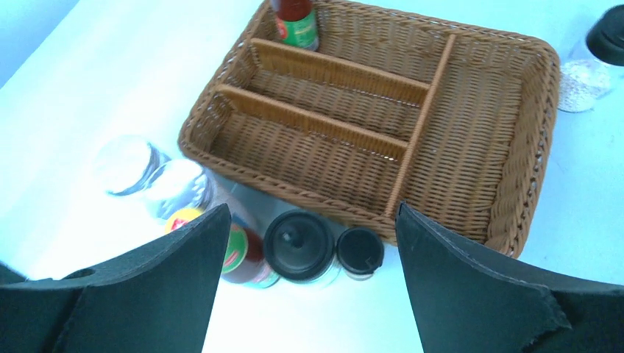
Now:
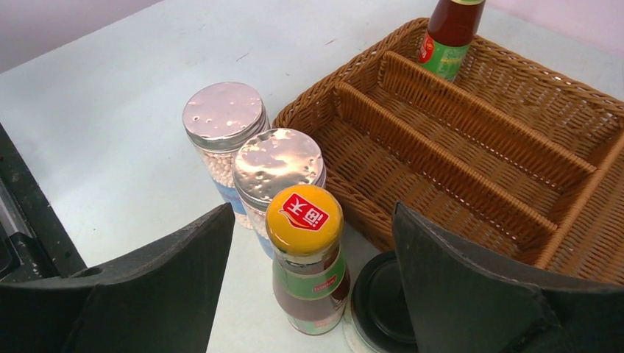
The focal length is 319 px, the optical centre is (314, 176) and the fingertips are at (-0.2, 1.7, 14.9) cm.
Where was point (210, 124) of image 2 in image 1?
[117, 179]
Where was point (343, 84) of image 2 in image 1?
[223, 86]
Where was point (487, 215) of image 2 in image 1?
[370, 150]
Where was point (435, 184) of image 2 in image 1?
[327, 139]
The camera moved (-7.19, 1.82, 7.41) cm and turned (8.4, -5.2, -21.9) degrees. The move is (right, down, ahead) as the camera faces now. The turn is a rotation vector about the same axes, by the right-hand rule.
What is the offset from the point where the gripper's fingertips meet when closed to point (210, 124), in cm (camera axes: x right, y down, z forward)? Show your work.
Match in image 1: (117, 179)
Lens distortion: small
Without the rotation = (117, 179) rotated by (-8.4, 5.2, 21.9) degrees = (159, 159)
Disparity in x = 159 - 210 = -51 px
Pixels from centre = 159 - 314 = -155 px
Depth = (focal length * move right - pixels from centre * move ahead) / disparity = (319 * (-7.19) - (-155) * 7.41) / (-51) = (-2293.61 - (-1148.55)) / (-51) = -1145.06 / (-51) = 22.5 cm
Right of the camera = (x - centre x) * depth / focal length = (210 - 314) * 22.5 / 319 = -7.3 cm
Down from the camera = (y - centre y) * depth / focal length = (124 - 176) * 22.5 / 319 = -3.7 cm
Offset = (right, down, depth) - fingertips = (-7.3, -3.7, 22.5) - (-0.2, 1.7, 14.9) = (-7.1, -5.4, 7.6) cm
If I closed now, would that point be between the fingertips? no
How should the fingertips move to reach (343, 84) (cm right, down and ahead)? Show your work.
Match in image 1: (223, 86)
Lens distortion: small
Without the rotation = (223, 86) rotated by (-8.4, 5.2, 21.9) degrees = (285, 114)
Disparity in x = 285 - 343 = -58 px
Pixels from centre = 285 - 314 = -29 px
Depth = (focal length * move right - pixels from centre * move ahead) / disparity = (319 * (-7.19) - (-29) * 7.41) / (-58) = (-2293.61 - (-214.89)) / (-58) = -2078.72 / (-58) = 35.8 cm
Right of the camera = (x - centre x) * depth / focal length = (343 - 314) * 35.8 / 319 = 3.3 cm
Down from the camera = (y - centre y) * depth / focal length = (84 - 176) * 35.8 / 319 = -10.3 cm
Offset = (right, down, depth) - fingertips = (3.3, -10.3, 35.8) - (-0.2, 1.7, 14.9) = (3.5, -12.0, 20.9) cm
If I closed now, would that point be between the fingertips? no
